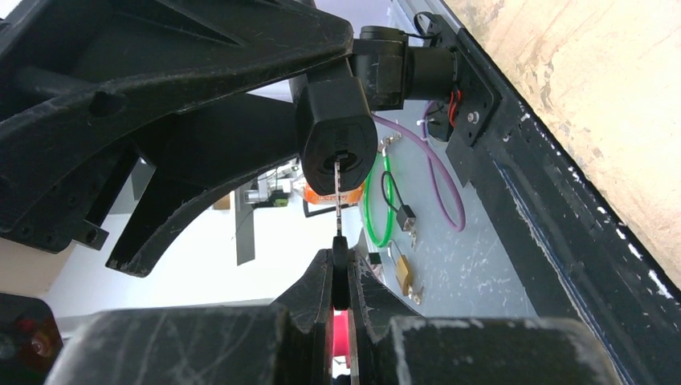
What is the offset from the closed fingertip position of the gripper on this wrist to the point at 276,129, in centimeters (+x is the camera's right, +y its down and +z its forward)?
(-3.2, -5.9, 2.2)

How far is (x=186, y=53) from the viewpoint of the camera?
0.357 feet

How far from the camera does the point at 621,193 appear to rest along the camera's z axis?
232 millimetres

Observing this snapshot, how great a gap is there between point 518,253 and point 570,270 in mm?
58

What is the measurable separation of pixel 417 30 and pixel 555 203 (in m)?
0.32

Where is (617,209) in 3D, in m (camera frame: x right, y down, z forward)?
(0.185, 0.009, 0.236)

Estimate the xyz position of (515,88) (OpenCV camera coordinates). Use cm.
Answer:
(16.4, -10.5, 33.6)

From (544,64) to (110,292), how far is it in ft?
9.82

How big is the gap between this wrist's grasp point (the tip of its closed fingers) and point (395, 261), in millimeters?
546

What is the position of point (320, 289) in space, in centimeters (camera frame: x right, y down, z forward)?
(-0.7, 2.5, 9.4)

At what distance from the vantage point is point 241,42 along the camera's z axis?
0.366 feet

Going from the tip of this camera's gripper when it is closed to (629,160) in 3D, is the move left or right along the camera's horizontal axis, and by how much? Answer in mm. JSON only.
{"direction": "right", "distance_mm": 187}

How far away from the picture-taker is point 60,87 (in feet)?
0.29

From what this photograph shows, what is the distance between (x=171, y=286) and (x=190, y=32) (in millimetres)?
2838

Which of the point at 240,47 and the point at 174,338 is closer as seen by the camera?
the point at 174,338

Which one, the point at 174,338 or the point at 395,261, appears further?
the point at 395,261

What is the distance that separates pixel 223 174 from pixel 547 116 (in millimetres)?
270

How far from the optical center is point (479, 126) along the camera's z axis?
37.6 cm

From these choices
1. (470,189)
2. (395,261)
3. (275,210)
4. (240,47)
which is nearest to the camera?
(240,47)

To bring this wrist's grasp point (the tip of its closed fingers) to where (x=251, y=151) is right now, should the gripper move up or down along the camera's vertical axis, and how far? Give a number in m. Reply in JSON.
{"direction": "up", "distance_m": 0.048}

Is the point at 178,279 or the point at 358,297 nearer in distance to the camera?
the point at 358,297

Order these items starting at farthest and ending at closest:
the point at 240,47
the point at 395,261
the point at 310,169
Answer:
the point at 395,261
the point at 310,169
the point at 240,47

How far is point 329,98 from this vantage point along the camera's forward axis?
4.43 inches

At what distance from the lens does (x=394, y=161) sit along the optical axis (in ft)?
2.15

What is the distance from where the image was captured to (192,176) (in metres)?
0.16

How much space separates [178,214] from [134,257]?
25mm

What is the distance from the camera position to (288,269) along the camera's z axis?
275.8cm
